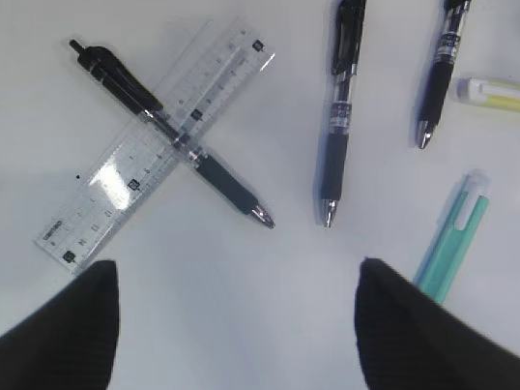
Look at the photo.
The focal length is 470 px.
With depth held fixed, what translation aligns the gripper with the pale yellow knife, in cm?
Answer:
right 16.1cm, then up 0.9cm
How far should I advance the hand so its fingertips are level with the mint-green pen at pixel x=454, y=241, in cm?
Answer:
14.7cm
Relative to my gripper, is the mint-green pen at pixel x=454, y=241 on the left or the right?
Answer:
right
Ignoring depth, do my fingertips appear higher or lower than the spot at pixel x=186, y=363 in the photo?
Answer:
higher
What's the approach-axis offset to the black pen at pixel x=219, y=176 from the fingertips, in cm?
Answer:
14.0cm
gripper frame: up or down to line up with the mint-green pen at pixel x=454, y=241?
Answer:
down
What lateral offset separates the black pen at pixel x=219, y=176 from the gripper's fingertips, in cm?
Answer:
left 0.9cm
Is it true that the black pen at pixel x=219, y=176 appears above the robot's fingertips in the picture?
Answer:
yes
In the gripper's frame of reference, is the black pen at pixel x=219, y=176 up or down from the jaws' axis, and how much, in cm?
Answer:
down 2.5cm
